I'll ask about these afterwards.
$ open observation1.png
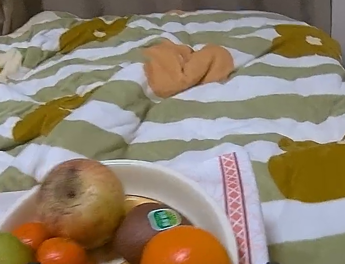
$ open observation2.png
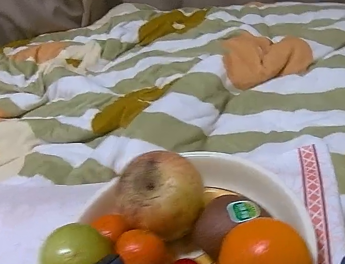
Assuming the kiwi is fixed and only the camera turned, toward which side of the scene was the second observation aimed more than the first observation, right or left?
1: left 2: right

1

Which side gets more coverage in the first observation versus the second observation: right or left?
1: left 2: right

2

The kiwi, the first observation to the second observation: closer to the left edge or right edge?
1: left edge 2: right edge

2

